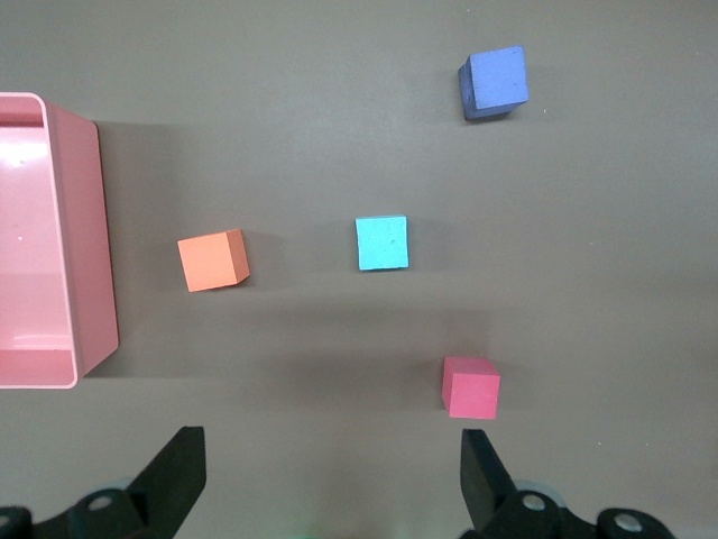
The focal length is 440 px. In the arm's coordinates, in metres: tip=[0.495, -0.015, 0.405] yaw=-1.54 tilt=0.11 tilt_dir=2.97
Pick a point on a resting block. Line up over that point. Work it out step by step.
Resting block: at (469, 392)
Spot straight below the gripper: (360, 268)
Gap right in the picture ~ 0.130 m
Gap up in the picture ~ -0.156 m
Picture right, in the arm's axes = (cos(yaw), sin(yaw)) = (cos(-1.54), sin(-1.54)) = (0.031, -1.000)
Picture up, in the arm's axes = (-sin(yaw), cos(yaw)) = (1.000, 0.031)
Move = gap right * picture right + gap up * picture up = 0.130 * (0.031, -1.000) + (-0.156) * (1.000, 0.031) = (-0.152, -0.135) m
Target = tip + move = (0.495, -0.015) + (-0.152, -0.135) = (0.343, -0.150) m
Distance to move = sqrt((-0.152)**2 + (-0.135)**2) = 0.203 m
Lined up before the move (within 0.02 m)? 0.203 >= 0.02, so no
